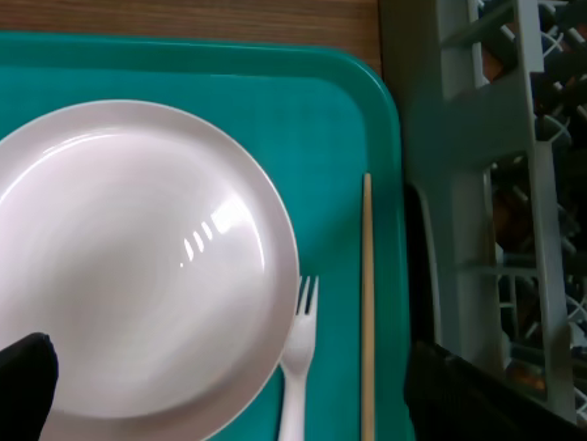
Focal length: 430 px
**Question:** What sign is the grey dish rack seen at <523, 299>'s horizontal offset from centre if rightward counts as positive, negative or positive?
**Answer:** Positive

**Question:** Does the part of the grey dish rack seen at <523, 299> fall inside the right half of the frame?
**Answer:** Yes

